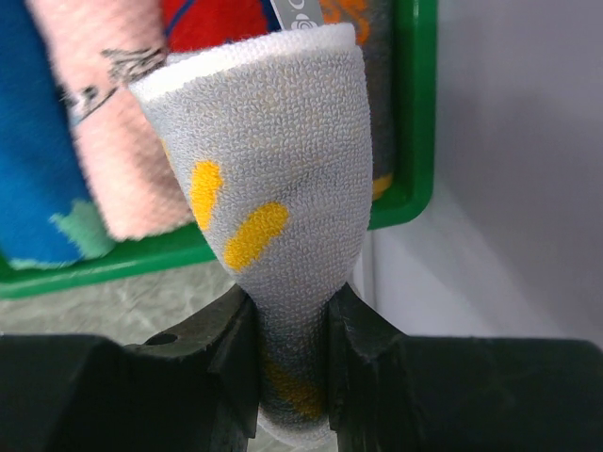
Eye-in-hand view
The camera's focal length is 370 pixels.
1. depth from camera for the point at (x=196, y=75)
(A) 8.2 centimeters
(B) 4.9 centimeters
A
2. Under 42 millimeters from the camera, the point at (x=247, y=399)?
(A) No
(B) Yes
A
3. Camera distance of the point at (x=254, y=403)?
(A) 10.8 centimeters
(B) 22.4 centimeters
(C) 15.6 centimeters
A
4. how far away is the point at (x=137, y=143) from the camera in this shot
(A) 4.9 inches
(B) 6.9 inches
B
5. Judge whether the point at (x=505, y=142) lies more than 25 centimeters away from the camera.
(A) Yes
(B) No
B
